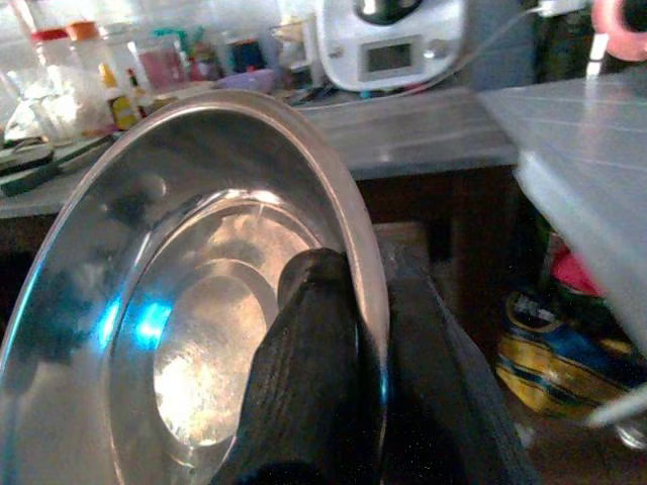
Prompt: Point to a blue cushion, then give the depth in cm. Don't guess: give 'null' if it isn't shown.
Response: null

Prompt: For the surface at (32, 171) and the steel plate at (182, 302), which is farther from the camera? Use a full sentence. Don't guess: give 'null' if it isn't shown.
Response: Depth comparison of the surface at (32, 171) and the steel plate at (182, 302): the farther is the surface at (32, 171).

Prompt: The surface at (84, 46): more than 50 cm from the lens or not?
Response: Yes.

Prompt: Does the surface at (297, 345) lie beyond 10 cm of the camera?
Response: No.

